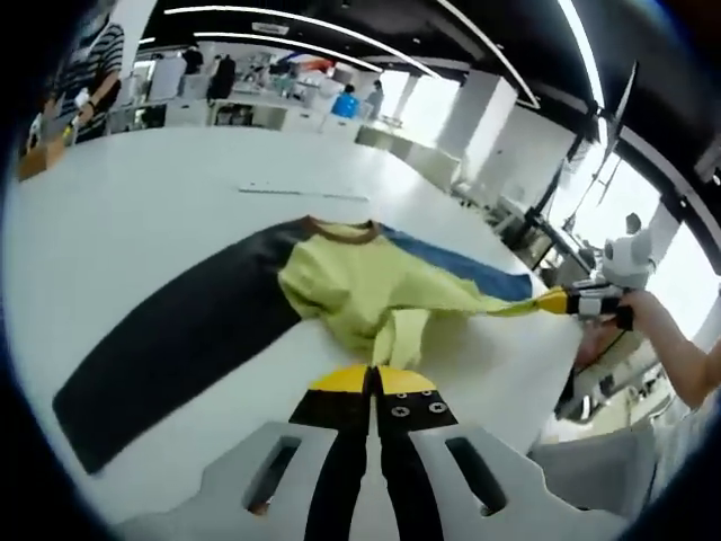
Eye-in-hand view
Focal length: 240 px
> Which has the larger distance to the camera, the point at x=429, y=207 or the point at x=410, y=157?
The point at x=410, y=157
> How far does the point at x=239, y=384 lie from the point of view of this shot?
0.16 meters
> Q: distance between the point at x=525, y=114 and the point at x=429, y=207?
4.65 meters
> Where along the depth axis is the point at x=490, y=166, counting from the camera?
3.95 meters
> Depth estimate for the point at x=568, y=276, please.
1.59 meters
